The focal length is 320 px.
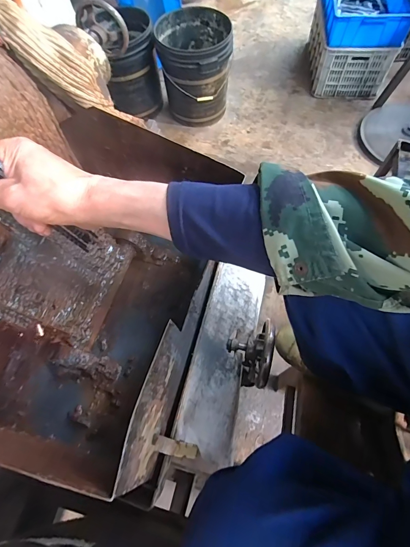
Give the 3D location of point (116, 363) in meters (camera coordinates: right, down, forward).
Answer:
(-0.135, 0.132, 0.497)

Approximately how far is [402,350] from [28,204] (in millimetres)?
369

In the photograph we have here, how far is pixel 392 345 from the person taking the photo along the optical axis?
0.322 m

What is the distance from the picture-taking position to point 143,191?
0.266m

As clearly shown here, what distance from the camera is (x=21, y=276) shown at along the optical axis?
0.374 meters

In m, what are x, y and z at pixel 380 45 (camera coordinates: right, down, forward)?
(0.850, -1.113, 1.433)

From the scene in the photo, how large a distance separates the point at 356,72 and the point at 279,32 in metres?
0.938

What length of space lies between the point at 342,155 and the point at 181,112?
88.6 cm

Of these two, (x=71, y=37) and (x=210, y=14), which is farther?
(x=210, y=14)

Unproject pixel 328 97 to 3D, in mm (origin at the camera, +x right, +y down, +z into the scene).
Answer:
(701, -1012, 1713)

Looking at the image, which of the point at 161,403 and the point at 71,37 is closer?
the point at 161,403

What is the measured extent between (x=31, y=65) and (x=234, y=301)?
18.19 inches

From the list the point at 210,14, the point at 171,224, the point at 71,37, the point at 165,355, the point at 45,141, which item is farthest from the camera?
the point at 210,14

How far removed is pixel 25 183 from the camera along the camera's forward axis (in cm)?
25.4

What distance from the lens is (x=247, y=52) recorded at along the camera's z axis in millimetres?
1969

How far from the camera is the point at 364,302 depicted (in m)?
0.256

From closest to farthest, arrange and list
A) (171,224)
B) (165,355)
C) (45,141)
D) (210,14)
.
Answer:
(171,224)
(165,355)
(45,141)
(210,14)

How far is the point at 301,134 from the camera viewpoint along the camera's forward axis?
1.636 meters

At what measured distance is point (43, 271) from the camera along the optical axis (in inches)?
15.77

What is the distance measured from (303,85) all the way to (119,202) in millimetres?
1971

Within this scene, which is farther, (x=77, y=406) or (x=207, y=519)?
(x=77, y=406)

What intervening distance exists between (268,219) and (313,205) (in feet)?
0.118

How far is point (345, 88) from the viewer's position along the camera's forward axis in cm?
167.3
